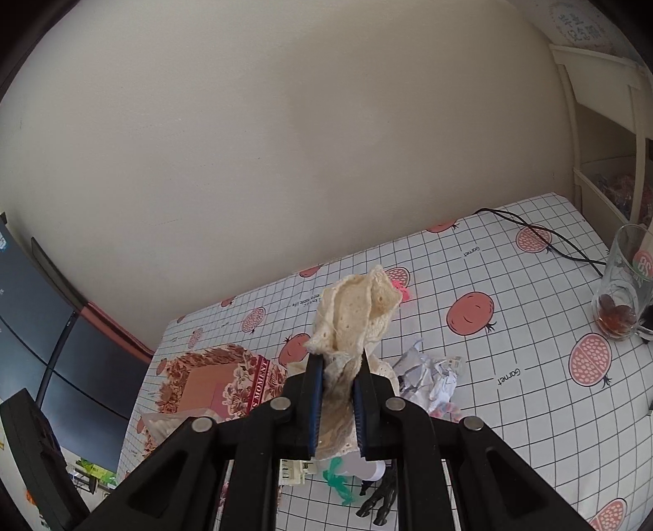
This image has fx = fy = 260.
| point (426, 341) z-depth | 12.2 inches |
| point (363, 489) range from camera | 7.7 inches |
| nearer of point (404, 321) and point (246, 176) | Point (404, 321) |
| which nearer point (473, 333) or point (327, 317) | Point (327, 317) |
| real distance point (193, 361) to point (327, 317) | 16.1 inches |
